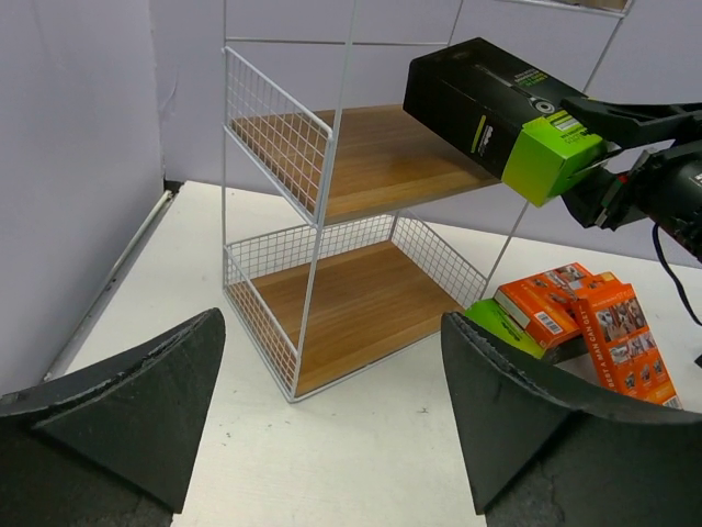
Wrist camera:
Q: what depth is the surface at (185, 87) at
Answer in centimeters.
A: 67.3 centimeters
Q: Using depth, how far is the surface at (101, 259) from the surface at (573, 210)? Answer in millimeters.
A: 580 millimeters
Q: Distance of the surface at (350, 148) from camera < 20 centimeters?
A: no
